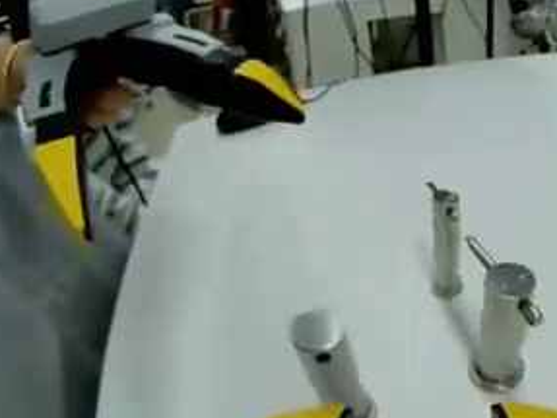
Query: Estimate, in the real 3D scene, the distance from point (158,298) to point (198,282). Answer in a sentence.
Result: It's about 33 mm.
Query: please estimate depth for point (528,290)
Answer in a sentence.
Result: It's roughly 123 mm from the lens.
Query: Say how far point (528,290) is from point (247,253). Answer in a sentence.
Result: That's roughly 205 mm.
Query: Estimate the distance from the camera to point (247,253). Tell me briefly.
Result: Roughly 296 mm from the viewpoint.
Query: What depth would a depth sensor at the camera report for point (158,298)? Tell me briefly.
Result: About 281 mm from the camera.
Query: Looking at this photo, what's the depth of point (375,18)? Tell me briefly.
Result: Close to 1846 mm.
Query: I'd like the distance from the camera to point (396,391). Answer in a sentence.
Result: The camera is 174 mm from point (396,391).
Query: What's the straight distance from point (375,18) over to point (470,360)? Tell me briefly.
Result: Close to 1988 mm.
